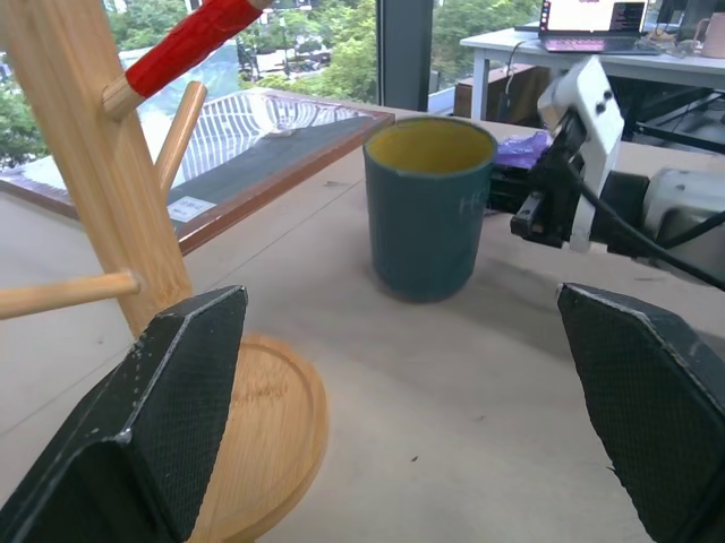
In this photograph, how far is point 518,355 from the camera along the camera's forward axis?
26.1 cm

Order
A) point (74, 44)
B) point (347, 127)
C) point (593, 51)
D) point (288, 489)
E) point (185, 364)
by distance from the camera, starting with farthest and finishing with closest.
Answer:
point (593, 51), point (347, 127), point (288, 489), point (74, 44), point (185, 364)

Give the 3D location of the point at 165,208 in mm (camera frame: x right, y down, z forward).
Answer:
(-74, -24, 167)

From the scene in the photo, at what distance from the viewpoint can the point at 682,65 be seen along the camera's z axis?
987 mm

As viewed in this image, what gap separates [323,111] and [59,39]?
555 millimetres

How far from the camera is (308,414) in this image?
0.728 ft

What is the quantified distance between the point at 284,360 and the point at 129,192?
128mm

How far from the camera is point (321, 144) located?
0.538 metres

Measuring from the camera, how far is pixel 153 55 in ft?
0.412

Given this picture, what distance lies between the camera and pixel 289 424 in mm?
218

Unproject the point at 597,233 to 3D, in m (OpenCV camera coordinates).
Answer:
(0.136, -0.023, 0.257)

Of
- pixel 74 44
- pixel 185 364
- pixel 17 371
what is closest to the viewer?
pixel 185 364

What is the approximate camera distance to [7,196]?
0.481 m

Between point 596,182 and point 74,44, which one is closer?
point 74,44

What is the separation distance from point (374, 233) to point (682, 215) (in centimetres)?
17.7

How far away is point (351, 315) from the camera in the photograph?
30.2 cm

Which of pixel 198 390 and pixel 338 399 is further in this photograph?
pixel 338 399

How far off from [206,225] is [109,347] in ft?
0.473

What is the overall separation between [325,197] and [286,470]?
303 mm

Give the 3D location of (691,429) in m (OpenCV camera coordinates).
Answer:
(0.047, 0.022, 0.063)

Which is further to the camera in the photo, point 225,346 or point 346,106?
point 346,106

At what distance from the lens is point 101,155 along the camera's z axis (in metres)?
0.144

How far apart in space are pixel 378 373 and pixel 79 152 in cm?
18.4
